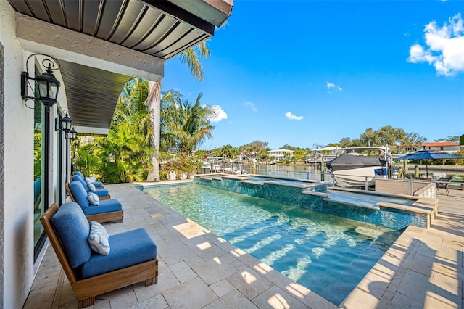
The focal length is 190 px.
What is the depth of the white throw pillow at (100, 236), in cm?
212.7
